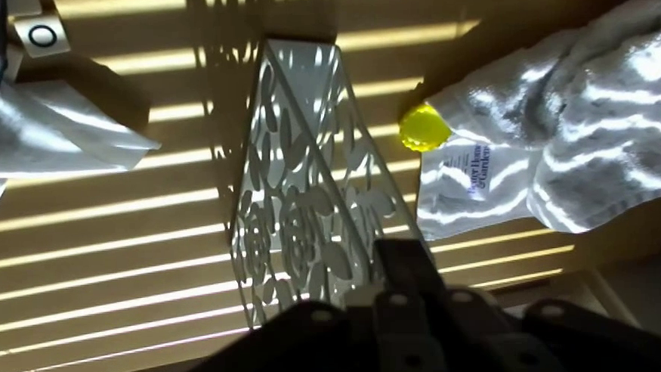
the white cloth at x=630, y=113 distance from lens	33.9 centimetres
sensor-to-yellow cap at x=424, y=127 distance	34.2 centimetres
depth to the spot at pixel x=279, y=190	27.0 centimetres
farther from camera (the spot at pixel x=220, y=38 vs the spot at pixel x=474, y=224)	the spot at pixel x=474, y=224
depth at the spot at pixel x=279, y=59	28.1 centimetres
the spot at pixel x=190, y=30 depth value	26.9 centimetres
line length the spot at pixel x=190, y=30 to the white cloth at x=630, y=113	25.7 centimetres
